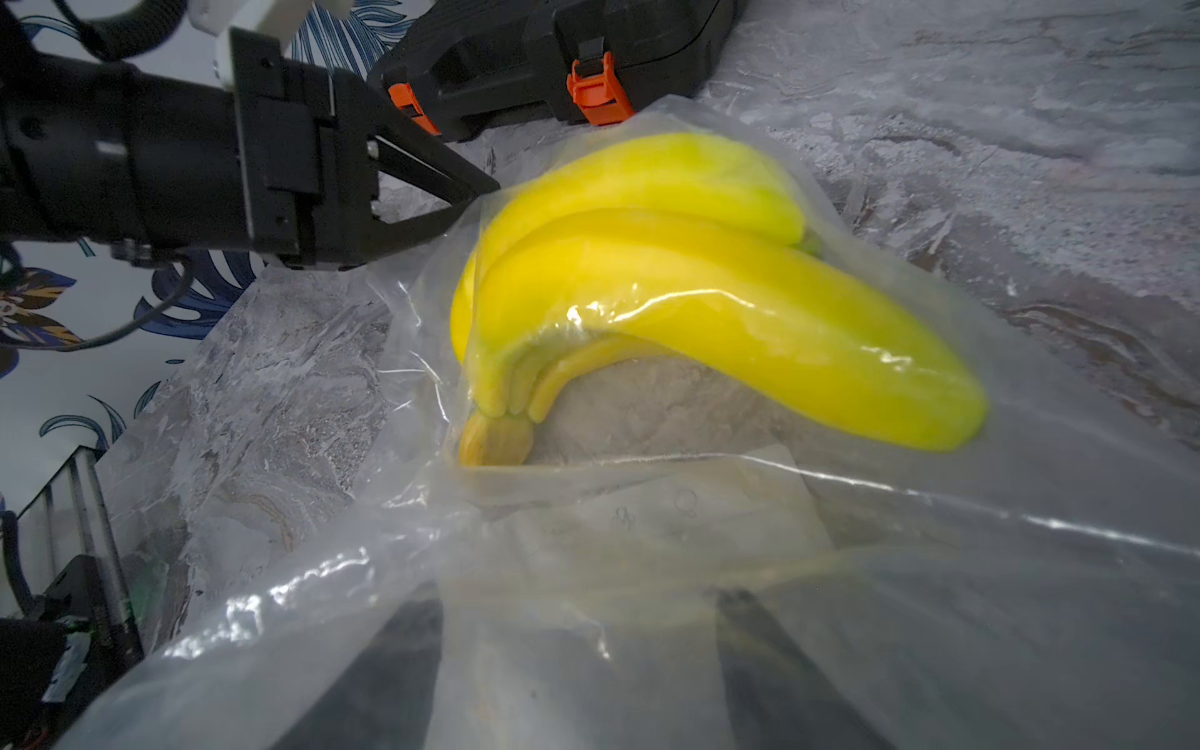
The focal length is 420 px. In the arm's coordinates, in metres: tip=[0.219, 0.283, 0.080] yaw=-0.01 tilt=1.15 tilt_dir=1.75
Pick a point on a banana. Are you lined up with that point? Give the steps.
Banana: pixel (682, 273)
Going straight down, the gripper lands at: (664, 642)
Error right in the image ≈ 0.035 m
Error up in the image ≈ 0.083 m
Image right, in the arm's axes = (cos(yaw), sin(yaw)) = (cos(-0.01), sin(-0.01)) = (1.000, -0.010)
Image up, in the arm's axes = (-sin(yaw), cos(yaw)) = (0.010, 1.000)
Move = error right · image right + error up · image up = 0.035 · (1.000, -0.010) + 0.083 · (0.010, 1.000) = (0.036, 0.083) m
Goal = tip + move = (0.219, 0.283) + (0.036, 0.083) = (0.255, 0.366) m
Distance to move = √(0.036² + 0.083²) = 0.090 m
Lined up (within 0.02 m)? 0.090 ≥ 0.02, so no
